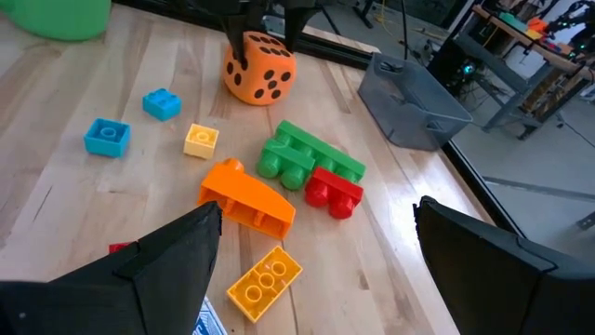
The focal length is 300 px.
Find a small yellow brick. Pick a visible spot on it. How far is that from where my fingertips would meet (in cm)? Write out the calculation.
Where the fingertips would meet: at (324, 216), depth ≈ 10.9 cm
Small yellow brick: at (201, 138), depth ≈ 34.8 cm
Forward = object depth − fingertip depth = 34.8 − 10.9 = 23.9 cm
Right of the fingertips ≈ -11.9 cm
Down from the fingertips ≈ -4.9 cm
Distance = √(forward² + right² + down²) = √(23.9² + (-11.9)² + (-4.9)²) = 27.1 cm
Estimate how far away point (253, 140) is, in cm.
40.5
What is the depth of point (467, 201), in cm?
48.4
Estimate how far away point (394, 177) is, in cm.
46.2
